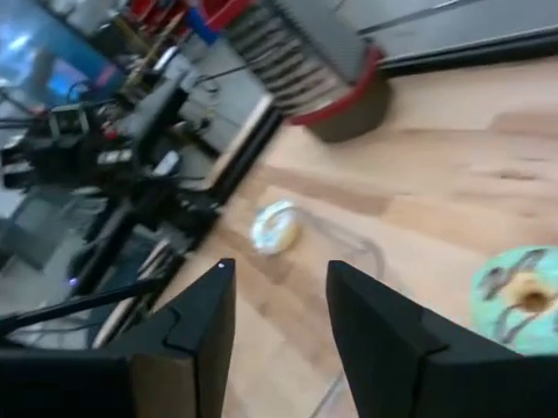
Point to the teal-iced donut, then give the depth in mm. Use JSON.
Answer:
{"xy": [528, 289], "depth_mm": 278}

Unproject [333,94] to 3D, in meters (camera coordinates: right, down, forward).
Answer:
(0.071, -0.153, 0.511)

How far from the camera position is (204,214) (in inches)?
29.09

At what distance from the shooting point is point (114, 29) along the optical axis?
4757 millimetres

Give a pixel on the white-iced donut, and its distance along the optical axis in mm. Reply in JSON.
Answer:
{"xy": [277, 226], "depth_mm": 537}

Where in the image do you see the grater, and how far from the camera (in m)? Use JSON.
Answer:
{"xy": [321, 64], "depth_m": 0.483}

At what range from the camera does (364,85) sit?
19.93 inches

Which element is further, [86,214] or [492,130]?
[86,214]

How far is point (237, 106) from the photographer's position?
4015mm

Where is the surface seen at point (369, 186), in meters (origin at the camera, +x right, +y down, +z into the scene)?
(0.115, -0.029, 0.499)

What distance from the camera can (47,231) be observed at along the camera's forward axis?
66.79 inches

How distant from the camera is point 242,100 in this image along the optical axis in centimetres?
402.5

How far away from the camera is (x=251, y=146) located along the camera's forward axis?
0.793 metres

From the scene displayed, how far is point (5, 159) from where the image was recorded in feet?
1.534

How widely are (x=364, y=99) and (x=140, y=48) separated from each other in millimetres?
5346

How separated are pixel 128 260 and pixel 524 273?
1.025 m

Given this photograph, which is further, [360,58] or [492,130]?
[360,58]

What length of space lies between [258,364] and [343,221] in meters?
0.206

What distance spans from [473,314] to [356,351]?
25.0 centimetres

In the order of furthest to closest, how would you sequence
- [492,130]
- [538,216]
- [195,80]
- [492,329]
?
[195,80], [492,130], [538,216], [492,329]
